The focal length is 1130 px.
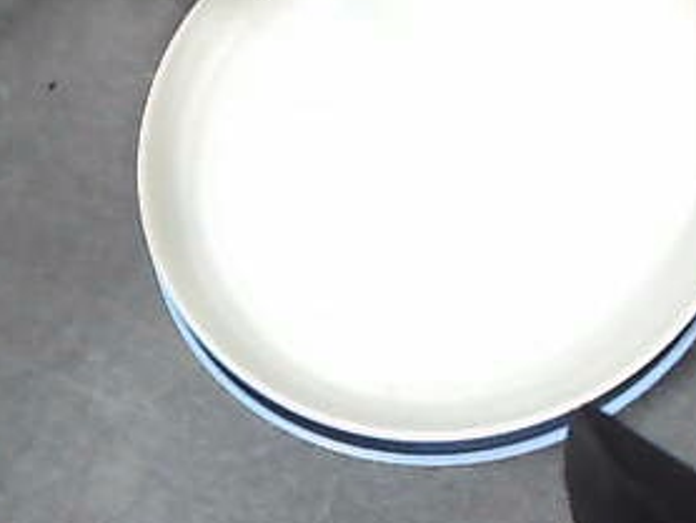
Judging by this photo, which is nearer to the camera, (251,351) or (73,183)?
(251,351)

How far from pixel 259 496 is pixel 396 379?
60mm

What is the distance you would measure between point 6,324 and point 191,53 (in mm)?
123

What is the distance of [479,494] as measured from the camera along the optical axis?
36.4 centimetres

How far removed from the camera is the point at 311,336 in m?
0.383

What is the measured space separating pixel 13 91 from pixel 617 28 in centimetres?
24.1

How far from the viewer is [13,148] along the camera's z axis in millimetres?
446

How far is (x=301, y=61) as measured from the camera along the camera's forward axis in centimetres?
42.3

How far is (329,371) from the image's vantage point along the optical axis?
37.6cm

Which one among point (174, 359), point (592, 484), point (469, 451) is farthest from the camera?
point (174, 359)

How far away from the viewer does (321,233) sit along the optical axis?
396 mm

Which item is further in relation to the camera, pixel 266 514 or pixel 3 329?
pixel 3 329

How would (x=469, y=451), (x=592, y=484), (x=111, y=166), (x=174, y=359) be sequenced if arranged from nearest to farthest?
(x=592, y=484)
(x=469, y=451)
(x=174, y=359)
(x=111, y=166)

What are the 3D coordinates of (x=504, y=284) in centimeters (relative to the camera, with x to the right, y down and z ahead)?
(5.2, 0.7, 37.9)

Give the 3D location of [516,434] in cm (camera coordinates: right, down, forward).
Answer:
(5.0, 5.1, 34.7)

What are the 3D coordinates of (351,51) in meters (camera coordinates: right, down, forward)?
(0.002, -0.079, 0.421)

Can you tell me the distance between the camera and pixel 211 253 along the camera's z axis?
39.6cm

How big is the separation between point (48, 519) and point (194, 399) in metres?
0.063

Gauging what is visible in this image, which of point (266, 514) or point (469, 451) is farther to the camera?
point (266, 514)

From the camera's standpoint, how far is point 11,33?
0.471 m

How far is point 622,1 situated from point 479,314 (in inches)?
4.83

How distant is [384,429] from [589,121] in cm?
13.1

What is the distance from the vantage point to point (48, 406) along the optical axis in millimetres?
401
